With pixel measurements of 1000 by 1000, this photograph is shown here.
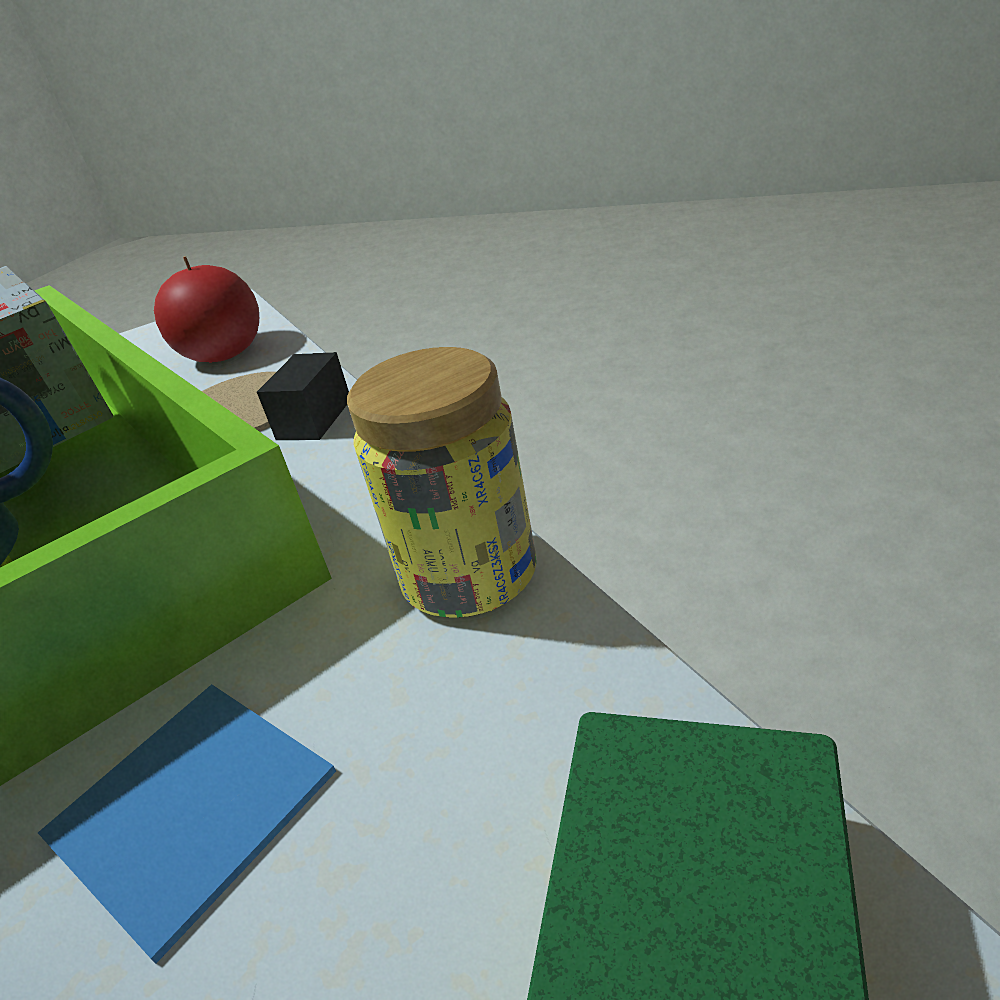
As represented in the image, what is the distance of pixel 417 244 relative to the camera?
330.3cm

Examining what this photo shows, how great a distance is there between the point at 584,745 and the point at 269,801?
4.59 inches

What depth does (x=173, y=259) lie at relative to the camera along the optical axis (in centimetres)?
378.3

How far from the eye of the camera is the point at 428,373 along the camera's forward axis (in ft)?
0.92

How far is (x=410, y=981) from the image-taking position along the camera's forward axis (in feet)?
0.67

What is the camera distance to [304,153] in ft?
11.97

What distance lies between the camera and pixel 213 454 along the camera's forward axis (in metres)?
0.35

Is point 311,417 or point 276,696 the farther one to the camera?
point 311,417

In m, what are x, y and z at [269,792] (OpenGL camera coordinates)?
(-0.080, -0.101, -0.257)

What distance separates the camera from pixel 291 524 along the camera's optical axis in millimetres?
326

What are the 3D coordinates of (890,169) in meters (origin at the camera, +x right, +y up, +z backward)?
(1.499, 1.269, -2.852)

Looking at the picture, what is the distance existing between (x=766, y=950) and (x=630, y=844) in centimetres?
3.7

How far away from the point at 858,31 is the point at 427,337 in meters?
1.90

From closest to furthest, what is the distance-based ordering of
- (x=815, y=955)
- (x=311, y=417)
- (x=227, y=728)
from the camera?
(x=815, y=955), (x=227, y=728), (x=311, y=417)

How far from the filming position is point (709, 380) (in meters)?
1.92

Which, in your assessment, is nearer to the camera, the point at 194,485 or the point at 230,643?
the point at 194,485

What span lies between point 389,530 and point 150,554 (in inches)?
3.65
